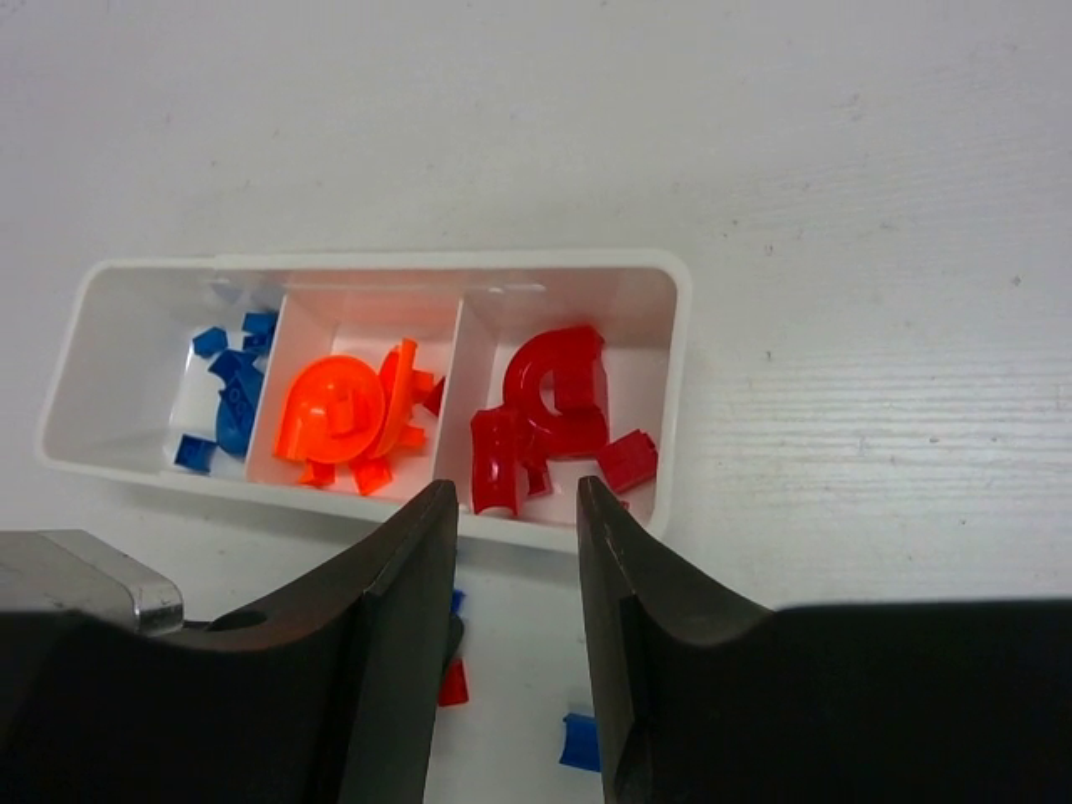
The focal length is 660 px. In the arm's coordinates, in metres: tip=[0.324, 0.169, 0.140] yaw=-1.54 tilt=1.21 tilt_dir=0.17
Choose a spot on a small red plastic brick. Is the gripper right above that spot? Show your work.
Small red plastic brick: at (627, 459)
Spot straight below the gripper: (630, 544)
Offset right in the picture ~ 0.005 m
Offset up in the picture ~ 0.028 m
Picture right, in the arm's axes = (cos(yaw), sin(yaw)) = (cos(-1.54), sin(-1.54)) = (0.031, -1.000)
Picture up, in the arm's axes = (-sin(yaw), cos(yaw)) = (1.000, 0.031)
Move = offset right * picture right + offset up * picture up = 0.005 * (0.031, -1.000) + 0.028 * (1.000, 0.031) = (0.028, -0.004) m
Goal = tip + move = (0.324, 0.169) + (0.028, -0.004) = (0.352, 0.165) m
Length of the move = sqrt(0.028**2 + (-0.004)**2) = 0.028 m
Lined up (within 0.02 m)? 0.028 >= 0.02, so no
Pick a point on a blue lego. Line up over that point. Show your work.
Blue lego: at (582, 741)
Spot straight below the gripper: (630, 544)
Offset right in the picture ~ -0.021 m
Offset up in the picture ~ -0.070 m
Picture right, in the arm's axes = (cos(yaw), sin(yaw)) = (cos(-1.54), sin(-1.54)) = (0.031, -1.000)
Picture up, in the arm's axes = (-sin(yaw), cos(yaw)) = (1.000, 0.031)
Move = offset right * picture right + offset up * picture up = -0.021 * (0.031, -1.000) + (-0.070) * (1.000, 0.031) = (-0.071, 0.019) m
Goal = tip + move = (0.324, 0.169) + (-0.071, 0.019) = (0.253, 0.188) m
Length of the move = sqrt((-0.071)**2 + 0.019**2) = 0.073 m
Lined up before the move (within 0.02 m)? 0.073 >= 0.02, so no
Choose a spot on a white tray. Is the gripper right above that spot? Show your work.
White tray: at (131, 389)
Spot straight below the gripper: (630, 544)
Offset right in the picture ~ -0.241 m
Offset up in the picture ~ 0.082 m
Picture right, in the arm's axes = (cos(yaw), sin(yaw)) = (cos(-1.54), sin(-1.54)) = (0.031, -1.000)
Picture up, in the arm's axes = (-sin(yaw), cos(yaw)) = (1.000, 0.031)
Move = offset right * picture right + offset up * picture up = -0.241 * (0.031, -1.000) + 0.082 * (1.000, 0.031) = (0.075, 0.244) m
Goal = tip + move = (0.324, 0.169) + (0.075, 0.244) = (0.399, 0.413) m
Length of the move = sqrt(0.075**2 + 0.244**2) = 0.255 m
Lined up (within 0.02 m)? 0.255 >= 0.02, so no
